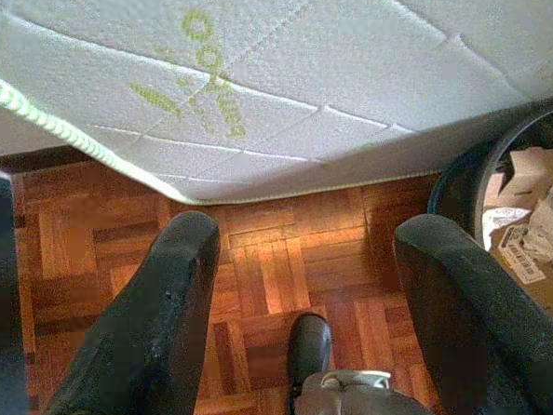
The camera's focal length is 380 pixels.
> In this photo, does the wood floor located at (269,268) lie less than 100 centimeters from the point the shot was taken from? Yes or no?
yes
